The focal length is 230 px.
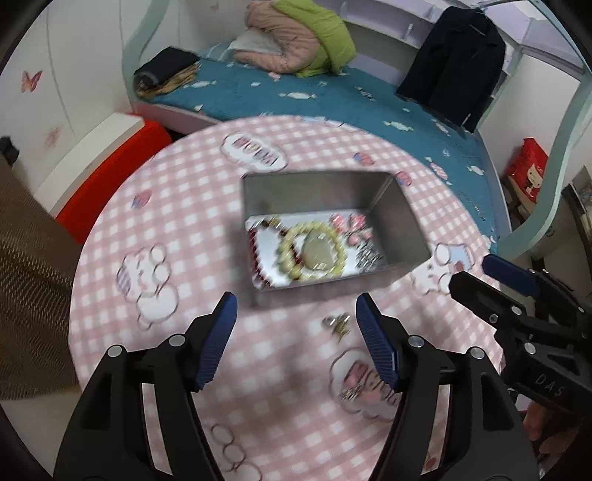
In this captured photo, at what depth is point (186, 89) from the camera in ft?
2.730

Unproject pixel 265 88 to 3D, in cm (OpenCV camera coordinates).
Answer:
(-14.7, -71.1, 90.5)

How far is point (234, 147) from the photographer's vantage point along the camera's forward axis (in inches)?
10.86

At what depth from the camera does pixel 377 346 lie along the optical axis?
0.084 metres

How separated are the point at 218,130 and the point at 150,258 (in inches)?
7.98

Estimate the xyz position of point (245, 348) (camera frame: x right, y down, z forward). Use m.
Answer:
(-0.042, 0.091, 0.169)

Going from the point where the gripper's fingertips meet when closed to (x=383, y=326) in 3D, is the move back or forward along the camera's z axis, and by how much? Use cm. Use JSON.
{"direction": "back", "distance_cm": 4.4}

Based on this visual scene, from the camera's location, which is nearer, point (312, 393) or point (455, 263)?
point (312, 393)

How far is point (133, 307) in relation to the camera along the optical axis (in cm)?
16.4

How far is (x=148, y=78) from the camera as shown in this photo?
2.251 ft

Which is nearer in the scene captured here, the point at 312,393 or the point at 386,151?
the point at 312,393

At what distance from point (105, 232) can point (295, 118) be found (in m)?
0.314

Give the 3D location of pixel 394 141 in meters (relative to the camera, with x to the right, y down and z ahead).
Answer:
(0.413, -0.404, 0.834)

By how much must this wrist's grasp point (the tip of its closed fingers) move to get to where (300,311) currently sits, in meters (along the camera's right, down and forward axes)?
(0.004, 0.029, 0.061)

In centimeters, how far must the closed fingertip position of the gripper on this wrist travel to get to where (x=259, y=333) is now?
7.1

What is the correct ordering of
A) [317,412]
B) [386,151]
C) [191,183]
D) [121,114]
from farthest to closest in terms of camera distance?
[121,114]
[386,151]
[191,183]
[317,412]

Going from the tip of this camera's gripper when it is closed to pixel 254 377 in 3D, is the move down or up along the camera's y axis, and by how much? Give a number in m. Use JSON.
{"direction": "down", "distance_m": 0.079}

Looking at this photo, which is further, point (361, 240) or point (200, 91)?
point (200, 91)

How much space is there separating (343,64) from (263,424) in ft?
5.028

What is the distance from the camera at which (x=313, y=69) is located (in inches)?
40.72

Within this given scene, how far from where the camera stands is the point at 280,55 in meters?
0.943

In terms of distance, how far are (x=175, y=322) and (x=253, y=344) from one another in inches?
2.78

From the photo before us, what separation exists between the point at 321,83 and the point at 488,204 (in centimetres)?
104.8

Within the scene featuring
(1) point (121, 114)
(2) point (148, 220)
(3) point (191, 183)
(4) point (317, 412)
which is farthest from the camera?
(1) point (121, 114)

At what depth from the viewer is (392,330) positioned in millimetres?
84

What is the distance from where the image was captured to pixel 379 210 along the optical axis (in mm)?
229
